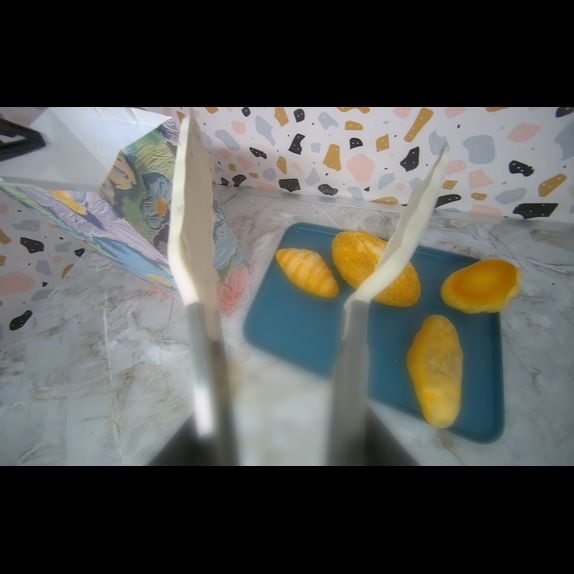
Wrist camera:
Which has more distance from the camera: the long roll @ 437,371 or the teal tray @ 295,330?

the teal tray

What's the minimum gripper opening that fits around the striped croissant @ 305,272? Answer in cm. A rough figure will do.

7 cm

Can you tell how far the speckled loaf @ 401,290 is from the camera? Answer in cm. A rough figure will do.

31 cm

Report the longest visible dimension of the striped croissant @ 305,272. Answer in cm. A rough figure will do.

11 cm

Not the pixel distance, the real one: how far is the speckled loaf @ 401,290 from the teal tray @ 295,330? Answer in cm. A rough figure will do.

18 cm

